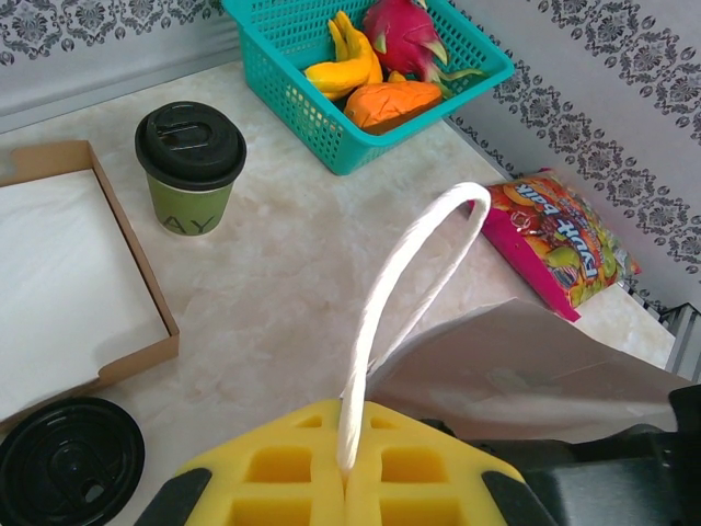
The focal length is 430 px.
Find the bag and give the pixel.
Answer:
(515, 367)

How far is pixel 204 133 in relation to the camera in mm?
356

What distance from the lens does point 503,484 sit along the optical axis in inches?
2.39

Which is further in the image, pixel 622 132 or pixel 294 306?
pixel 622 132

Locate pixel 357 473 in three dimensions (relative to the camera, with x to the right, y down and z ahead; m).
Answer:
(0.002, 0.031, 0.064)

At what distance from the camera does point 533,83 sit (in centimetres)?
64.5

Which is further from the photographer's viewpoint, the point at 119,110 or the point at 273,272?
the point at 119,110

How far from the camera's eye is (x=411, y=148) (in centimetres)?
62.2

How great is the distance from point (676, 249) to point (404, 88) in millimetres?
469

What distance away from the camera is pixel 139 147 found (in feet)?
1.10

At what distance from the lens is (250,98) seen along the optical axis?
56.3cm

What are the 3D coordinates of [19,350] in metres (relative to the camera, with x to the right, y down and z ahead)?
(-0.246, 0.063, 0.323)

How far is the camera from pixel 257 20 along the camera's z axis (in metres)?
0.54

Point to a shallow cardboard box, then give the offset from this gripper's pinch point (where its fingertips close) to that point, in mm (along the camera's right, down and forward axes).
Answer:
(121, 237), offset (-205, -61, 299)

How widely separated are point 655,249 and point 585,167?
0.16 meters

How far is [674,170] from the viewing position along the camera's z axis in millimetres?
582

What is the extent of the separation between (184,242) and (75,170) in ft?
0.40

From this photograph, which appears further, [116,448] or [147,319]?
[147,319]

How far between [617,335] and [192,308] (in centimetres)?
54.1
